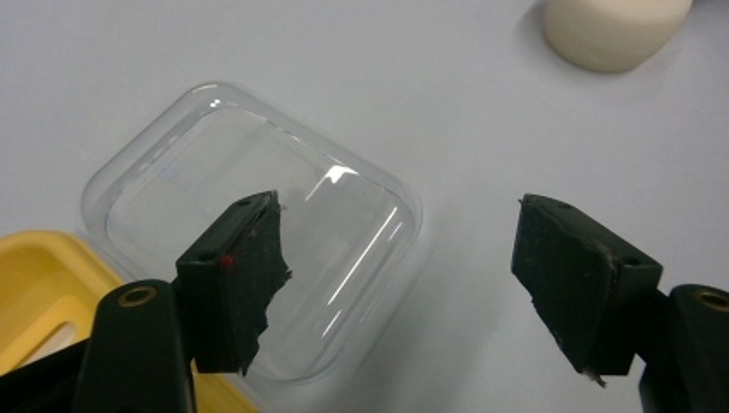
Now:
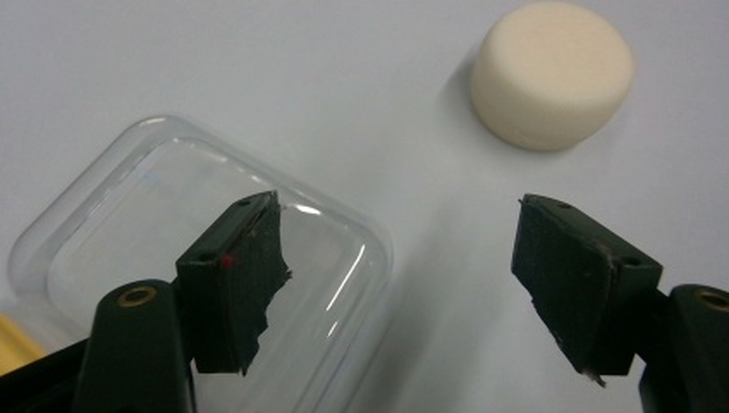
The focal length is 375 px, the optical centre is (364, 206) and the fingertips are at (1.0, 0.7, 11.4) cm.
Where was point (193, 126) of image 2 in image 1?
[244, 93]
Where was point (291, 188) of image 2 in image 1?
[330, 156]
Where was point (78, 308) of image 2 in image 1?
[134, 249]
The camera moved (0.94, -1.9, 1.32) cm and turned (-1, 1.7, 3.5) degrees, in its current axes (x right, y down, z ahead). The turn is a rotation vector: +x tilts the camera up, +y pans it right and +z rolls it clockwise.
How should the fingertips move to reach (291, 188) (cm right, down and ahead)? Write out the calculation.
Same point in image 1: (330, 156)
Lens distortion: small
With the camera's turn undone = (330, 156) rotated by (1, -1.7, -3.5) degrees = (315, 152)
Disparity in y = 152 - 188 = -36 px
Pixels from centre = 152 - 206 = -54 px
Depth = (focal length * move down - pixels from centre * move ahead) / disparity = (375 * (-1.9) - (-54) * 1.32) / (-36) = (-712.5 - (-71.28)) / (-36) = -641.22 / (-36) = 17.8 cm
Right of the camera = (x - centre x) * depth / focal length = (291 - 364) * 17.8 / 375 = -3.5 cm
Down from the camera = (y - centre y) * depth / focal length = (188 - 206) * 17.8 / 375 = -0.9 cm
Offset = (right, down, depth) - fingertips = (-3.5, -0.9, 17.8) - (1.0, 0.7, 11.4) = (-4.5, -1.6, 6.4) cm
Between the fingers? no
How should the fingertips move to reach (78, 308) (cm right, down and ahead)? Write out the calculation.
Same point in image 1: (134, 249)
Lens distortion: small
With the camera's turn undone = (134, 249) rotated by (1, -1.7, -3.5) degrees = (122, 258)
Disparity in y = 258 - 308 = -50 px
Pixels from centre = 258 - 206 = 52 px
Depth = (focal length * move down - pixels from centre * move ahead) / disparity = (375 * (-1.9) - 52 * 1.32) / (-50) = (-712.5 - 68.64) / (-50) = -781.14 / (-50) = 15.6 cm
Right of the camera: about -12.1 cm
Down from the camera: about 4.3 cm
Offset = (right, down, depth) - fingertips = (-12.1, 4.3, 15.6) - (1.0, 0.7, 11.4) = (-13.1, 3.6, 4.2) cm
Between the fingers? no
